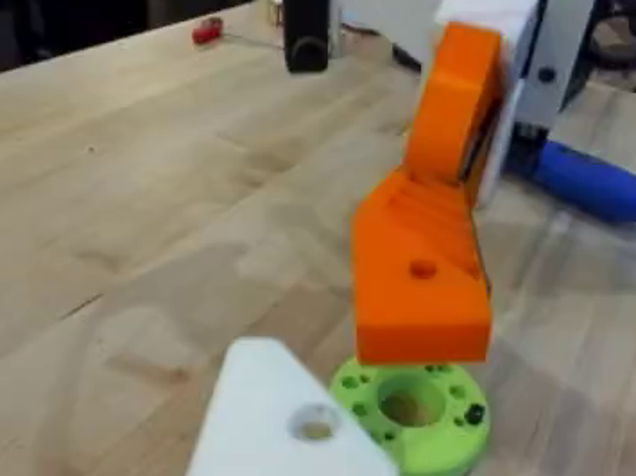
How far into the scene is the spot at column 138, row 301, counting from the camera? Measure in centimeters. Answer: about 43.1 centimeters
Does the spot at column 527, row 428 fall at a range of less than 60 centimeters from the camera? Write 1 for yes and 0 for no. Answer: 1
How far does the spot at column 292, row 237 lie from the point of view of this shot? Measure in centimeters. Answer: about 50.7 centimeters
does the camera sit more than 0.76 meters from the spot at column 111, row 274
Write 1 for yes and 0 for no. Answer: 0
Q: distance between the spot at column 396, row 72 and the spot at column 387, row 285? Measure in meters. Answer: about 0.689 meters
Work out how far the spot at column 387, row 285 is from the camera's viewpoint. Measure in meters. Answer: about 0.186 meters
